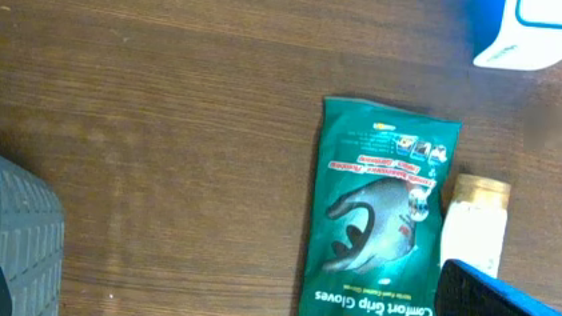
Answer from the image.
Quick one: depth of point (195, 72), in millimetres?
442 millimetres
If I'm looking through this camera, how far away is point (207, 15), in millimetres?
452 millimetres
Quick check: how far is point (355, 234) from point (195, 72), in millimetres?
229 millimetres
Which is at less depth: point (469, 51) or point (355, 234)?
point (355, 234)
